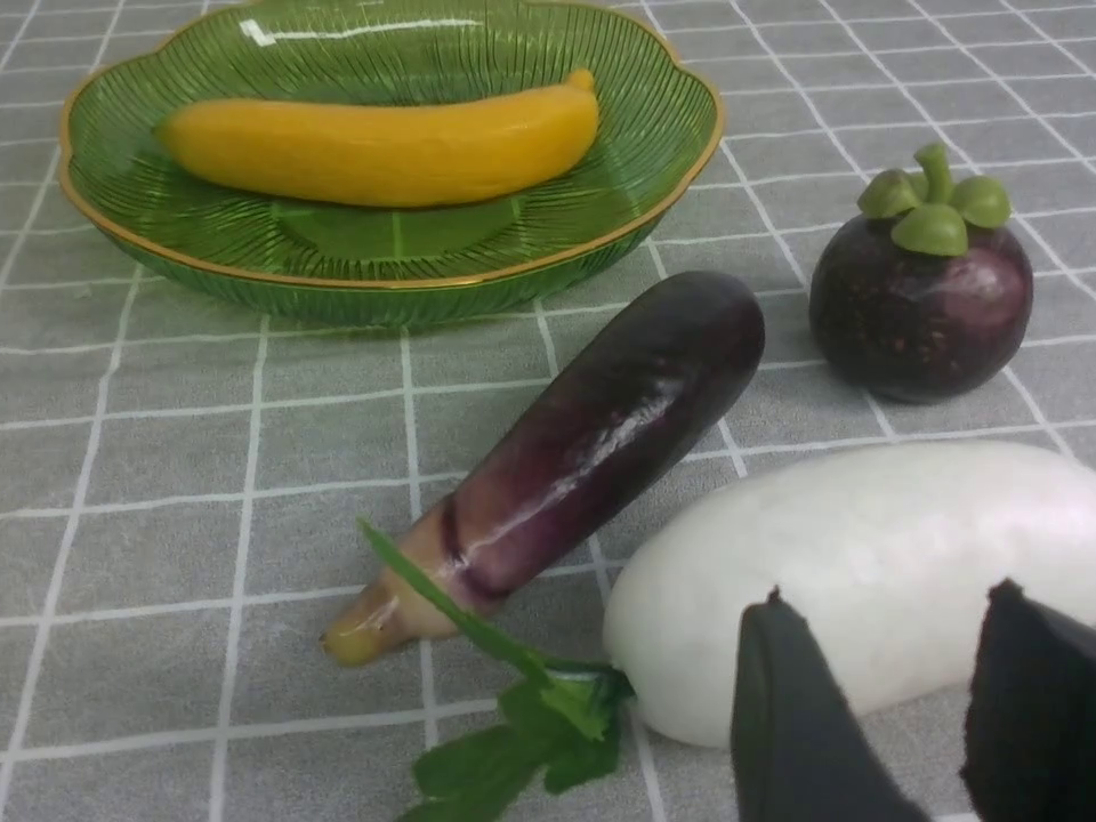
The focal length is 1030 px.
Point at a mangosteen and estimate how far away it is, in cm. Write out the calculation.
Location: (919, 297)
Edge pixels: (863, 386), (998, 182)
Apparent span = sqrt((998 - 863)^2 + (386 - 182)^2) = 245 px
Real span: about 7.0 cm
Distance = focal length * real span / apparent span = 1030 * 7.0 / 245 = 29.4 cm
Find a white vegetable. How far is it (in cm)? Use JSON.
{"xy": [875, 571], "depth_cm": 21.2}
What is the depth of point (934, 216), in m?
0.294
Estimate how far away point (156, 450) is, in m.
0.319
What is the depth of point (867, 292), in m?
0.305
